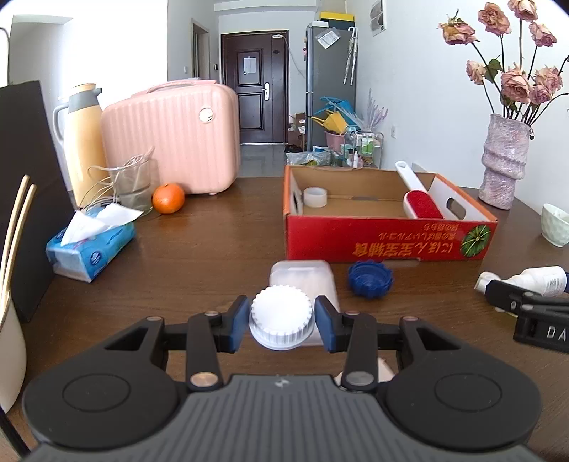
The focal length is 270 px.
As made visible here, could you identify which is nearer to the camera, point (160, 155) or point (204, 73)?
point (160, 155)

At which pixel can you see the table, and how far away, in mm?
[199,256], 370 mm

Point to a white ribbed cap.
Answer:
(281, 322)

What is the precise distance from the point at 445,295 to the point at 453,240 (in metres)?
0.088

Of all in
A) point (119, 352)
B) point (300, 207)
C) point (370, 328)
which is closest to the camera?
point (119, 352)

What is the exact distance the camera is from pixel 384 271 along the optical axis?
1.010 feet

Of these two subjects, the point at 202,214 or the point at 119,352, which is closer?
the point at 119,352

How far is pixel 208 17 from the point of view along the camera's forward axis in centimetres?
300.2

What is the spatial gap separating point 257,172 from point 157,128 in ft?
9.295

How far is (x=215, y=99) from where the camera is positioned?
44.9 centimetres

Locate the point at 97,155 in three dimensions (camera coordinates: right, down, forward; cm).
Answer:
(-44.9, -19.7, 50.8)

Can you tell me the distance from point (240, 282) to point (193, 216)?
218 mm

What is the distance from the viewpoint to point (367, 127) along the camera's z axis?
214.1cm

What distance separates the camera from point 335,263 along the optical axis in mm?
353

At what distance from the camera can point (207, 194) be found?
22.51 inches

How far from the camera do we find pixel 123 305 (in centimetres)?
27.7

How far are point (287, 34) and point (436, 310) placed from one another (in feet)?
15.998

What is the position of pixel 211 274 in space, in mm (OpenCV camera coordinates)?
(-94, 49, 336)

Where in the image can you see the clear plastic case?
(302, 277)

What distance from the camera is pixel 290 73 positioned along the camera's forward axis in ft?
13.149
